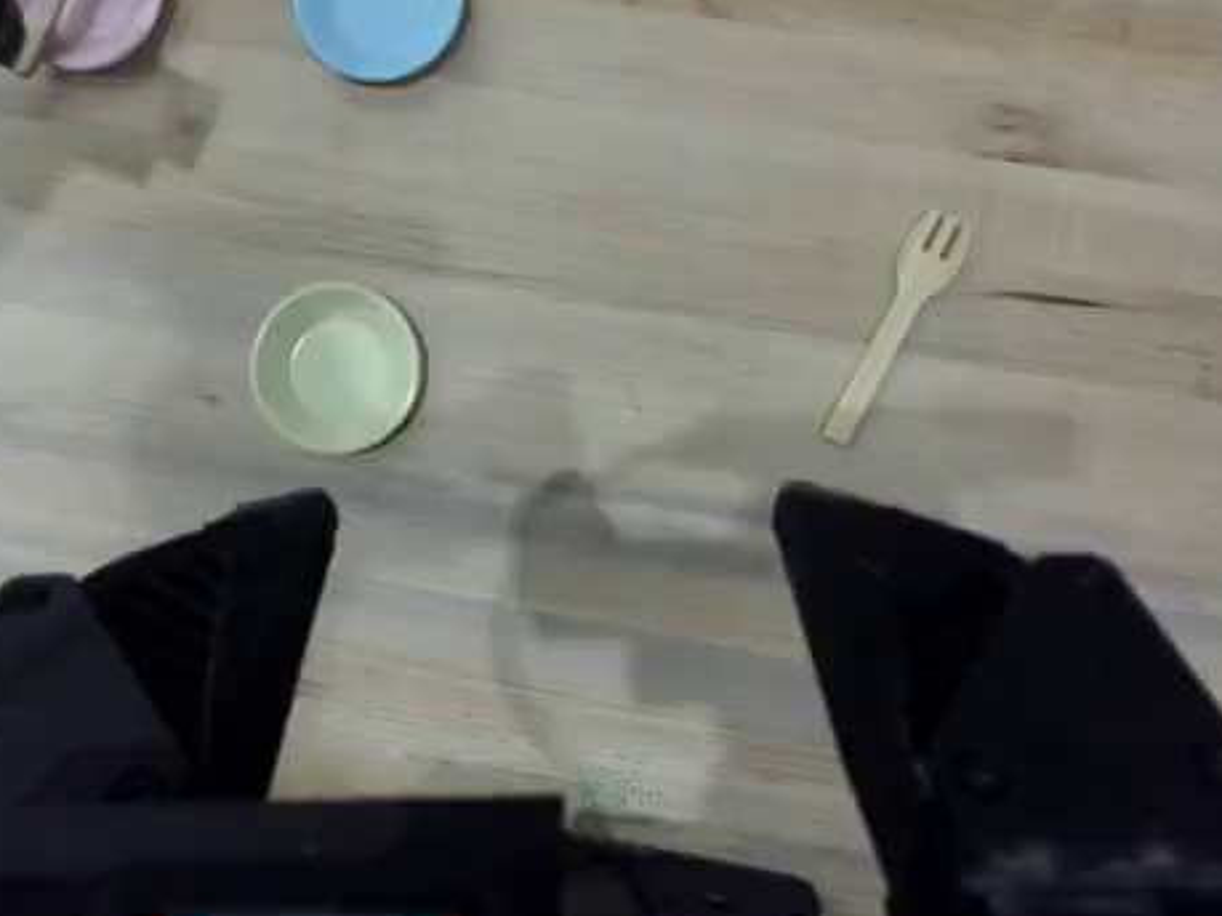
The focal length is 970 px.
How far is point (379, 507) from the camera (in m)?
0.455
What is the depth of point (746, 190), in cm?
44.3
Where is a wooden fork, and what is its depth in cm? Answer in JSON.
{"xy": [895, 326], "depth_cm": 43.4}
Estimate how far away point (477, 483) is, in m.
0.452
